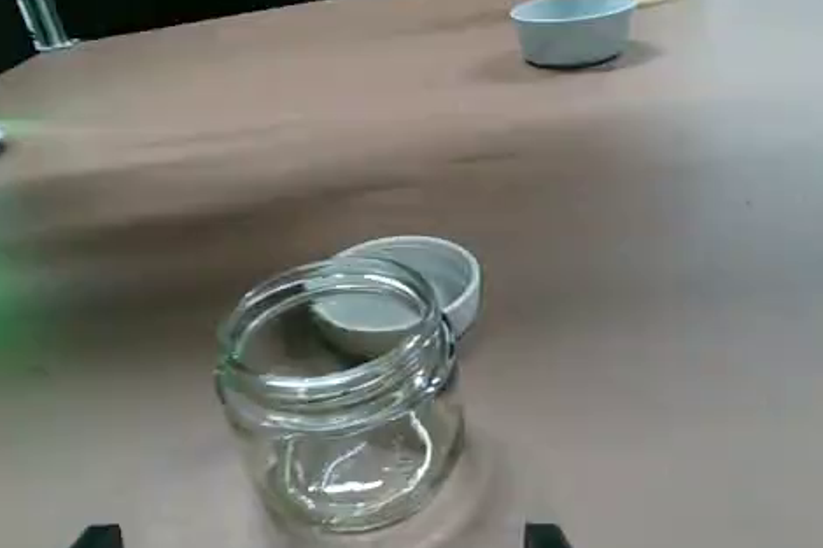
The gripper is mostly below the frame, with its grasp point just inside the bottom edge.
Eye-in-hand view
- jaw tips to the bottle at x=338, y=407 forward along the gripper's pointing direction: 0.063 m
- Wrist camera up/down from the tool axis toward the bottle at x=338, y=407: up
